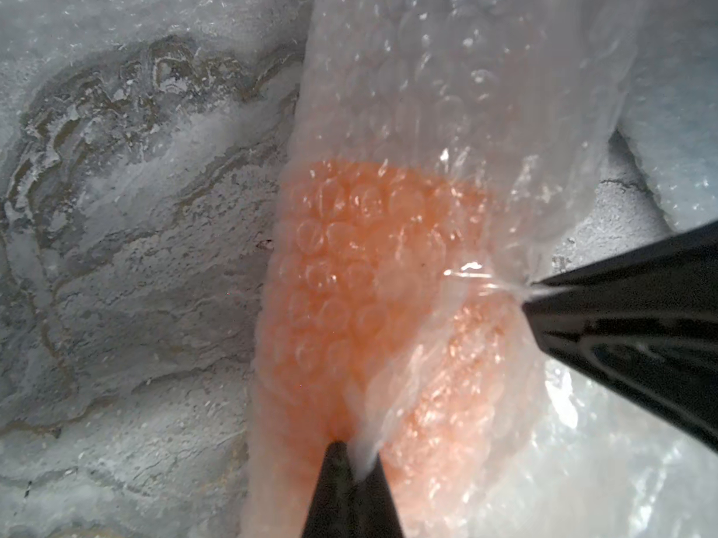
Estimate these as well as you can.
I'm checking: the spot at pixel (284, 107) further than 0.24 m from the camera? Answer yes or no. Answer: no
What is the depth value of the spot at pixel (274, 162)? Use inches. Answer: 6.9
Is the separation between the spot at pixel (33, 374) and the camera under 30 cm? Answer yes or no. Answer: yes
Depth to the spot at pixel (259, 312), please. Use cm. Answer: 17.1
